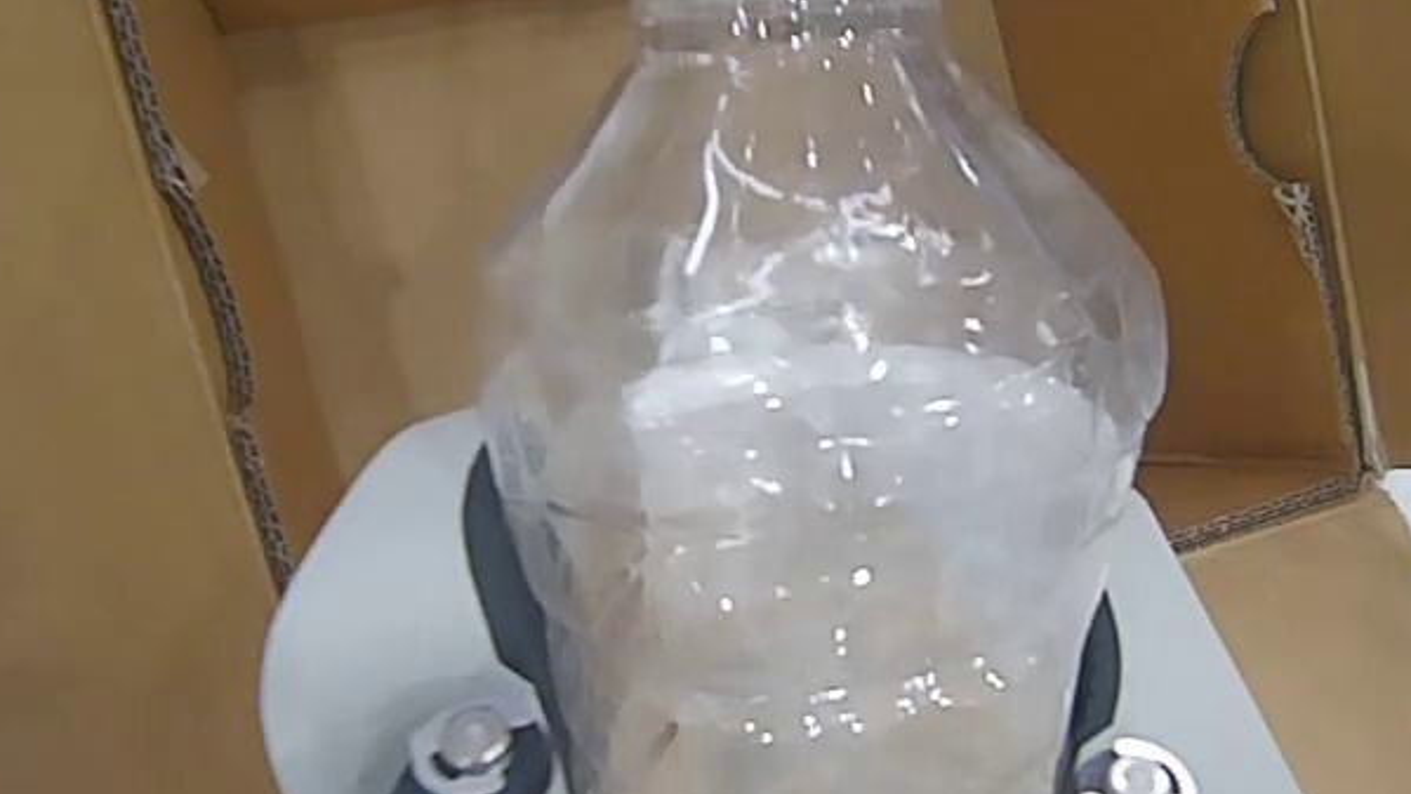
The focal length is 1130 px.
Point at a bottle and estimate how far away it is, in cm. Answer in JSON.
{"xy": [818, 375], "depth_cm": 9.0}
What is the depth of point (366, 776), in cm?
9.8
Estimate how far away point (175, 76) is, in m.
0.274
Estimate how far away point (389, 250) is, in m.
0.395
